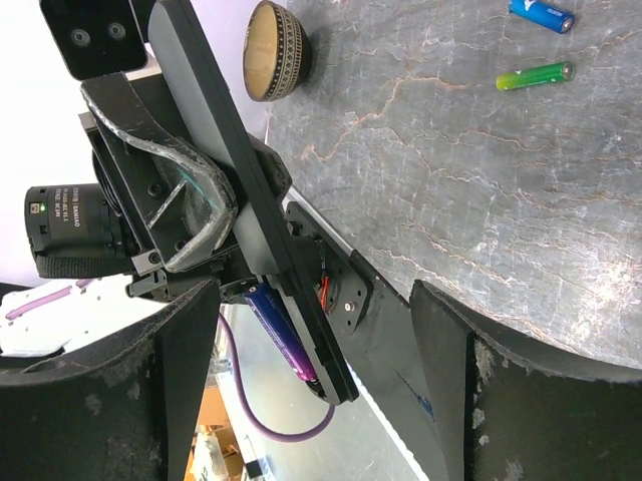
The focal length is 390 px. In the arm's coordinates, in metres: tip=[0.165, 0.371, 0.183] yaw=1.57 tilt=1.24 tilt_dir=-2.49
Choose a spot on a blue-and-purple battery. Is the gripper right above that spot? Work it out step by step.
Blue-and-purple battery: pixel (262, 298)
Spot straight below the gripper: (313, 289)
Gap right in the picture ≈ -0.011 m
Gap up in the picture ≈ -0.003 m
Picture right, in the arm's axes = (cos(yaw), sin(yaw)) = (cos(1.57), sin(1.57)) = (0.001, 1.000)
Picture up, in the arm's axes = (-sin(yaw), cos(yaw)) = (-1.000, 0.001)
Move = gap right × picture right + gap up × picture up = -0.011 × (0.001, 1.000) + (-0.003) × (-1.000, 0.001) = (0.003, -0.011) m
New position = tip + move = (0.165, 0.371) + (0.003, -0.011) = (0.168, 0.360) m
Distance to move = √(0.003² + (-0.011)²) = 0.011 m
Lined up (within 0.02 m)? 0.011 < 0.02, so yes
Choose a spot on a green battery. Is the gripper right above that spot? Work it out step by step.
Green battery: pixel (558, 72)
Spot straight below the gripper: (313, 289)
Gap right in the picture ≈ 0.003 m
Gap up in the picture ≈ 0.111 m
Picture right, in the arm's axes = (cos(yaw), sin(yaw)) = (cos(1.57), sin(1.57)) = (0.001, 1.000)
Picture up, in the arm's axes = (-sin(yaw), cos(yaw)) = (-1.000, 0.001)
Move = gap right × picture right + gap up × picture up = 0.003 × (0.001, 1.000) + 0.111 × (-1.000, 0.001) = (-0.111, 0.003) m
New position = tip + move = (0.165, 0.371) + (-0.111, 0.003) = (0.054, 0.374) m
Distance to move = √((-0.111)² + 0.003²) = 0.111 m
Lined up (within 0.02 m)? 0.111 ≥ 0.02, so no
